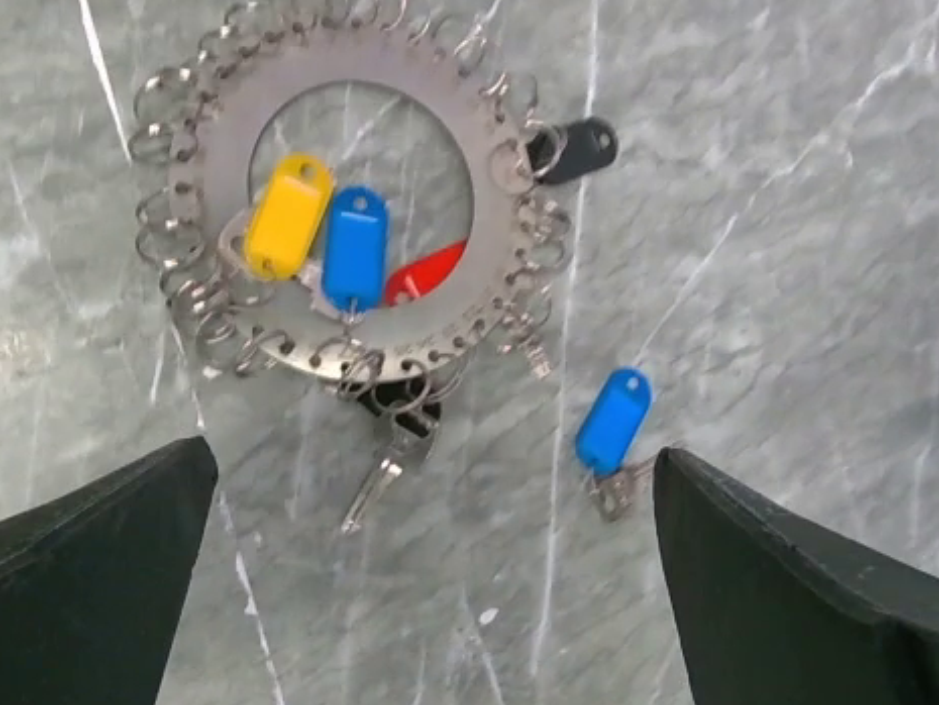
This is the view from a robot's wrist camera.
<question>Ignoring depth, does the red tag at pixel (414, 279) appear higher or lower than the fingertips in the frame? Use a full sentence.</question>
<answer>In the frame, the red tag at pixel (414, 279) appears higher than the fingertips.</answer>
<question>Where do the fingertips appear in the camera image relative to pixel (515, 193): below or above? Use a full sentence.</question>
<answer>The fingertips appear below pixel (515, 193) in the camera image.</answer>
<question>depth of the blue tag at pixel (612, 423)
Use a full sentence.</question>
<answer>The blue tag at pixel (612, 423) lies at roughly 33.3 centimetres from the camera.</answer>
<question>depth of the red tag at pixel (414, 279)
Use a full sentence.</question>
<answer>The red tag at pixel (414, 279) lies at roughly 30.5 centimetres from the camera.</answer>
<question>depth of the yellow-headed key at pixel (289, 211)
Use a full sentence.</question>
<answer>The yellow-headed key at pixel (289, 211) lies at roughly 27.7 centimetres from the camera.</answer>
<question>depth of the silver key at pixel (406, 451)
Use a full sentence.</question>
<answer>The silver key at pixel (406, 451) lies at roughly 30.2 centimetres from the camera.</answer>
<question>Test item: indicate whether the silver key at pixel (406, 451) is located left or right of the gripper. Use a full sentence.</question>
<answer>Measured against the claw, the silver key at pixel (406, 451) lies left.</answer>
